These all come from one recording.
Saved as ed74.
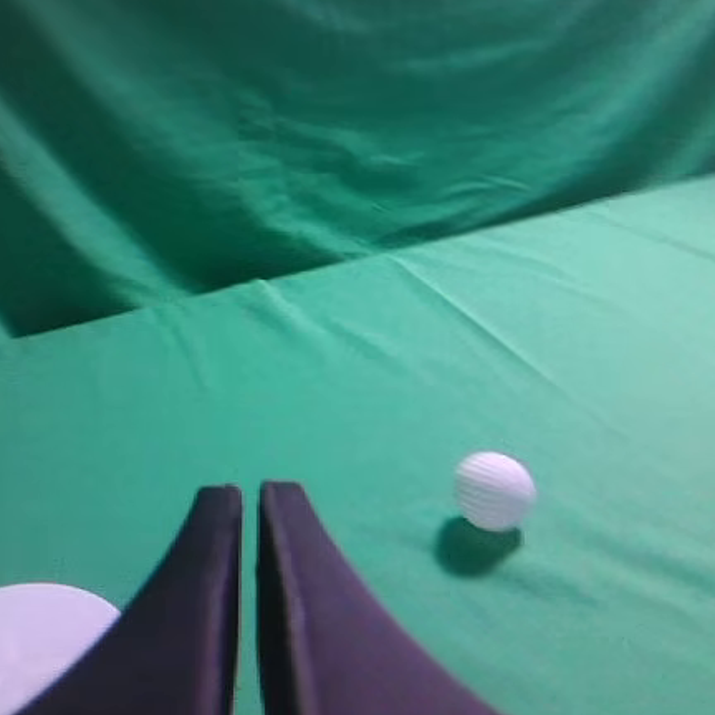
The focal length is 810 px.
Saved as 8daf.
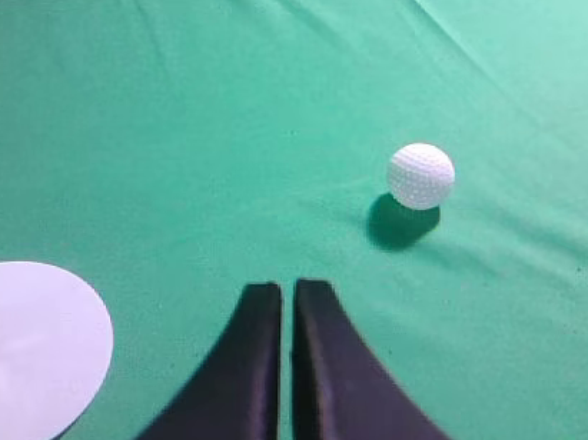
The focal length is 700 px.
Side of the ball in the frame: right.
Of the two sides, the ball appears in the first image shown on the right.
